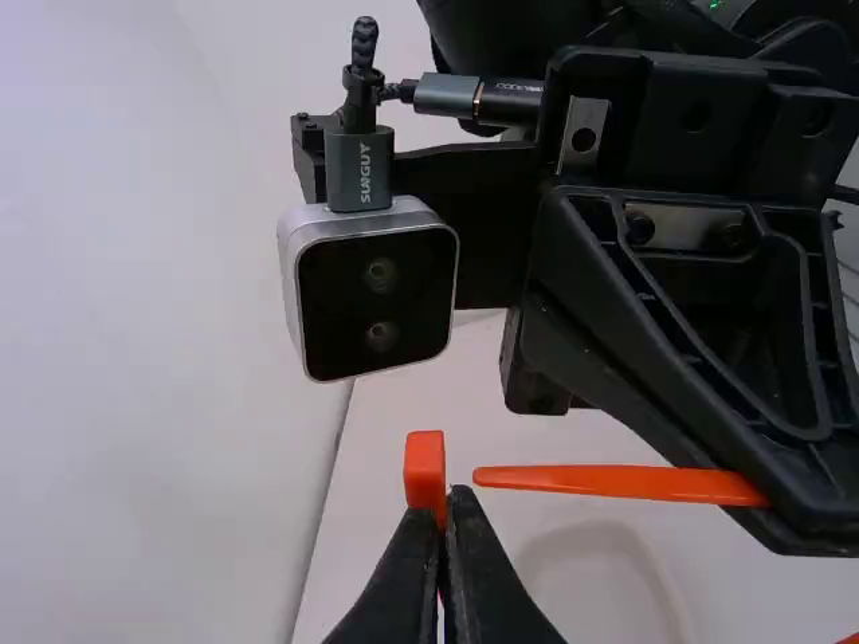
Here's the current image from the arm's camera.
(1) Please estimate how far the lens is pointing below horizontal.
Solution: Around 27°.
